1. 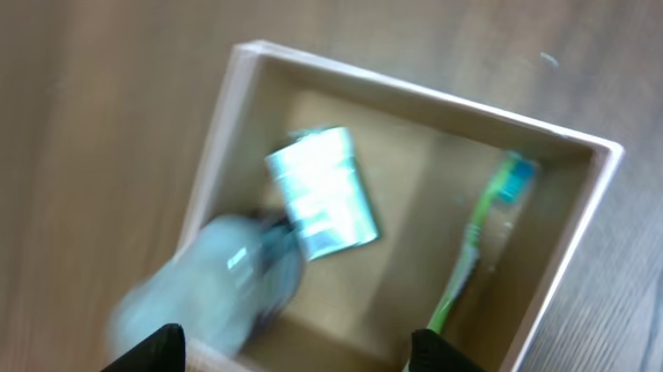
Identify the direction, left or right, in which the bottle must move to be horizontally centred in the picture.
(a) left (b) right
b
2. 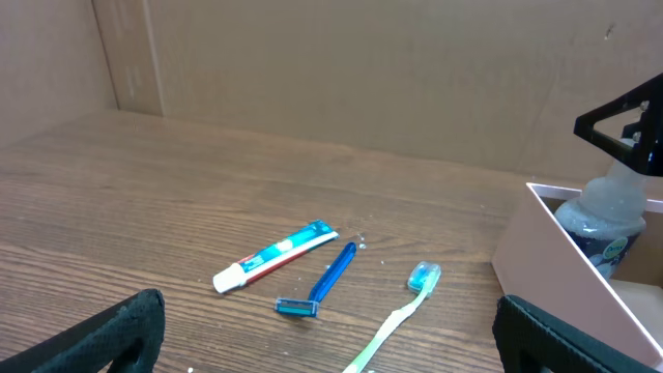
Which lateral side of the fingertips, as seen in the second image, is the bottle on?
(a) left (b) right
b
